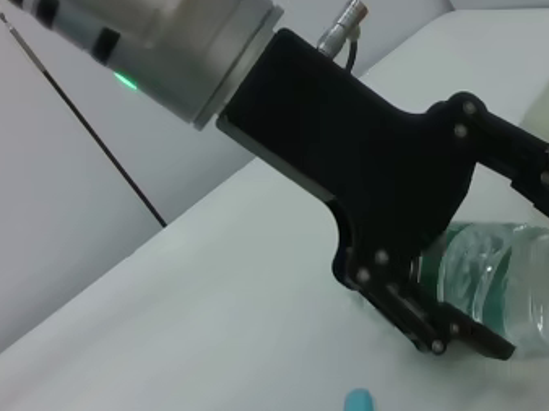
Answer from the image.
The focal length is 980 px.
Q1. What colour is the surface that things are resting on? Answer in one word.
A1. White

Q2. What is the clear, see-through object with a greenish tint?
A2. It looks like a clear plastic bottle lying on its side.

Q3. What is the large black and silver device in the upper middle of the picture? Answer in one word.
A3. Gripper

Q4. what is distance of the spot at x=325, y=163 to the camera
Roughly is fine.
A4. 15 inches

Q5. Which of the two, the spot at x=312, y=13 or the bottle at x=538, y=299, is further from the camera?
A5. the spot at x=312, y=13

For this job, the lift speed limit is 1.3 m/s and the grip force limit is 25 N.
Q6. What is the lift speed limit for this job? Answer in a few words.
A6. 1.3 m/s

